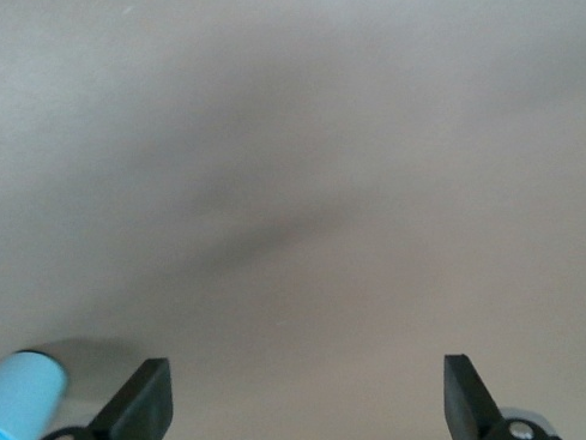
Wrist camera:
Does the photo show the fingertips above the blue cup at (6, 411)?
yes
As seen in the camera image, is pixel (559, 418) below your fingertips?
yes
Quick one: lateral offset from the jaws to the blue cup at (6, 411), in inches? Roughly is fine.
10 in left
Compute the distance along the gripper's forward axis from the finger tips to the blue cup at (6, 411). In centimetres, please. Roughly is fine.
18 cm
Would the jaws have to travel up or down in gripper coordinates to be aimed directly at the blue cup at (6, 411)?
down
